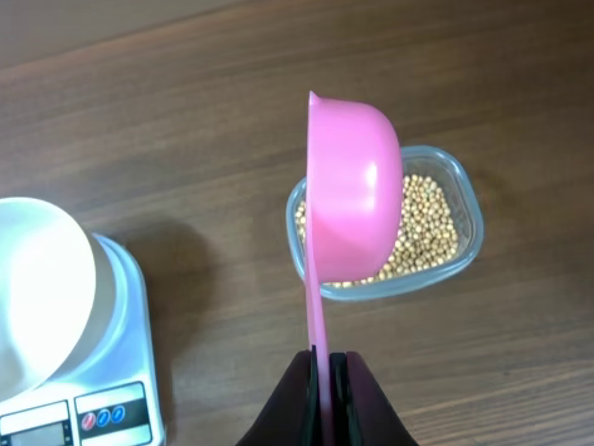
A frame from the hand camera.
* **the spot at pixel (412, 111) z distance from camera (inches):** 17.5
* **farther of the spot at pixel (244, 338) and the spot at pixel (252, 72):** spot at pixel (252, 72)
* **distance camera to the spot at pixel (417, 381) (inches):** 14.3
* **the spot at pixel (417, 381) to the spot at pixel (174, 125) straight line (inches):** 15.0
* **camera-to-spot at pixel (340, 330) distance (inches):** 15.3
* **the spot at pixel (141, 286) depth (inches):** 16.3
* **the spot at pixel (174, 125) z-depth (inches):** 19.2
